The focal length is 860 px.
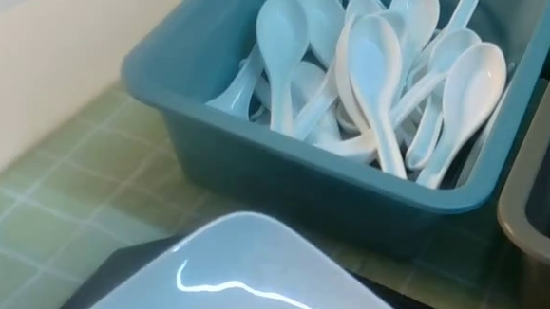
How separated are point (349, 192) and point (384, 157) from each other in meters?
0.050

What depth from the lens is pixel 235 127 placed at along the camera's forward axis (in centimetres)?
47.1

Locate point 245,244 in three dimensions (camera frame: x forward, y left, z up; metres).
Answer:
(0.487, 0.016, -0.050)

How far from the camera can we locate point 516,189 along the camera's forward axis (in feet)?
1.463

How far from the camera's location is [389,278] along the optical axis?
505 millimetres

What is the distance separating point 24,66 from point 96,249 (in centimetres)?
11.1

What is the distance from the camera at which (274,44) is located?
59.1 centimetres

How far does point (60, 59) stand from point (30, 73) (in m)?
0.023

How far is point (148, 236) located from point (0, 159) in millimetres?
95

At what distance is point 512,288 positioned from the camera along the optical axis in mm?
495

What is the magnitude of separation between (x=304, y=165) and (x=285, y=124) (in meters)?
0.094

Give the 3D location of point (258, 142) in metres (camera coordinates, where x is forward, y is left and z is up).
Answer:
(0.461, 0.008, 0.006)

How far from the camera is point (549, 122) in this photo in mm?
491

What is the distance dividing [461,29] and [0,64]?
12.40 inches

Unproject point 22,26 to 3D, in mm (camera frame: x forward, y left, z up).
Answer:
(477, 132, 68)

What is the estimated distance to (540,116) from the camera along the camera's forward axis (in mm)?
496

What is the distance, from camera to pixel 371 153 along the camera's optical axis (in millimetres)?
524

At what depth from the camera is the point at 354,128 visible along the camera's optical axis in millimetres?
554
